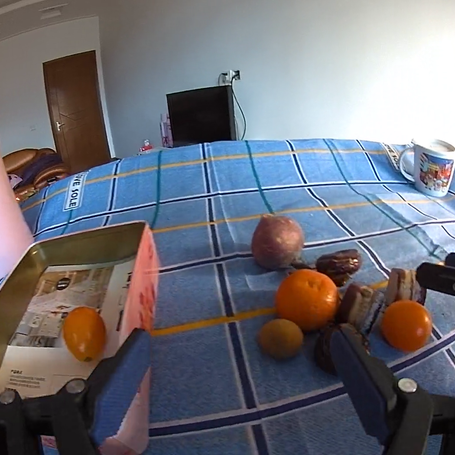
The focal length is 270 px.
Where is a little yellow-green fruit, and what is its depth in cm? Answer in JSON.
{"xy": [281, 338], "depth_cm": 16.0}
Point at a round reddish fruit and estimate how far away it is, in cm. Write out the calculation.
Pixel: (277, 242)
Edge pixels: (274, 269), (281, 216)
Apparent size = √((281 − 274)² + (269 − 216)²) = 53 px
Real size ≈ 4.6 cm
Depth = focal length × real size / apparent size = 270 × 4.6 / 53 = 23.4 cm
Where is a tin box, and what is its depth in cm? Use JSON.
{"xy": [144, 277], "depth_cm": 19.6}
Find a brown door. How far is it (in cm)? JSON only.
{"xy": [76, 108], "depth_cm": 299.6}
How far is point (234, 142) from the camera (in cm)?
43.9
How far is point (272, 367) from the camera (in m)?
0.161
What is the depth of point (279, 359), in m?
0.165
